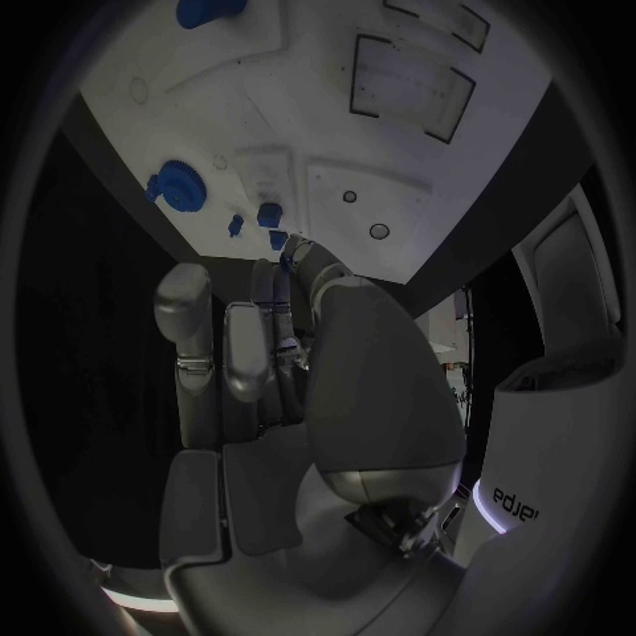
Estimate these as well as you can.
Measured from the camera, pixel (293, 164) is 0.135 m away.
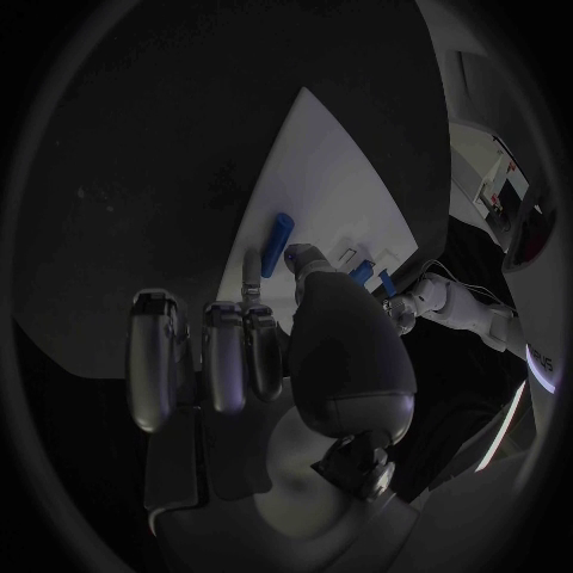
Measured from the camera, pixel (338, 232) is 0.164 m away.
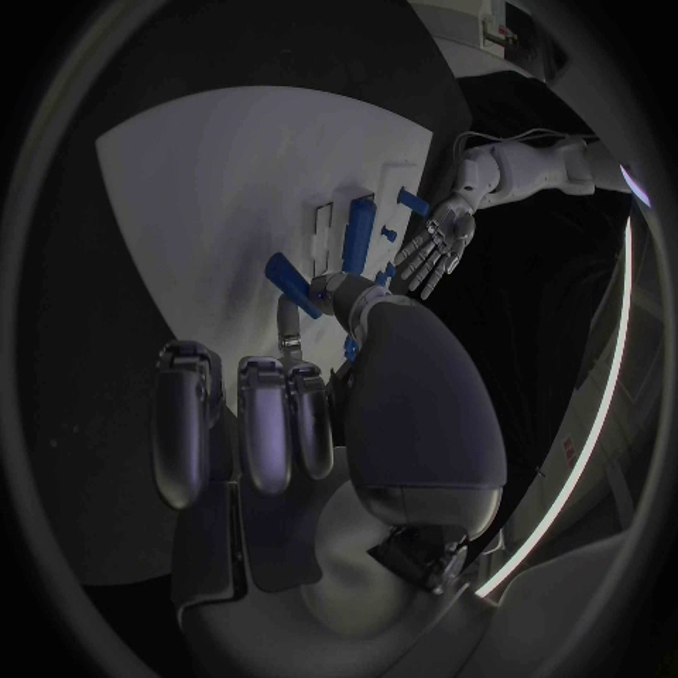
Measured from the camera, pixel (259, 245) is 0.126 m away.
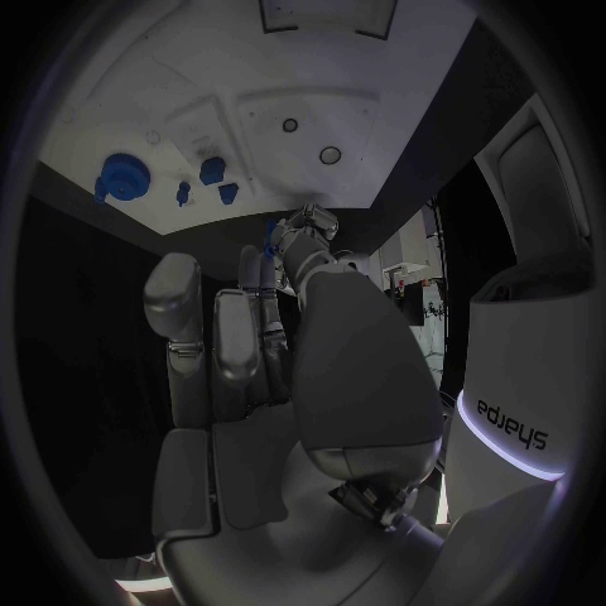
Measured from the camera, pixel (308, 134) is 0.123 m away.
